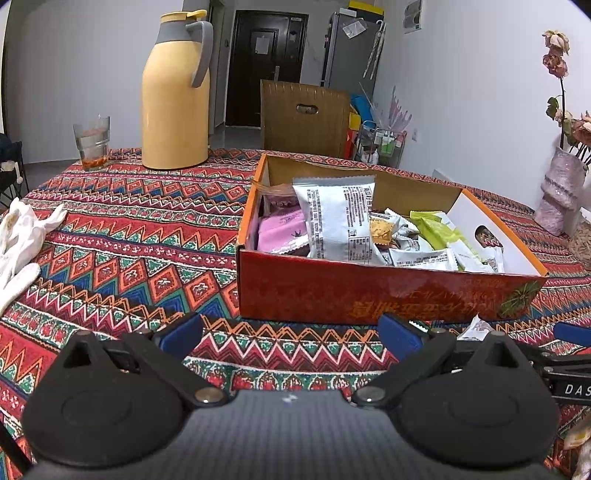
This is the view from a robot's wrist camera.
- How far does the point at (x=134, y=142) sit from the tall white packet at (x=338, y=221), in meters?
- 2.95 m.
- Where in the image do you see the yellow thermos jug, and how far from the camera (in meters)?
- (x=176, y=96), 0.40 m
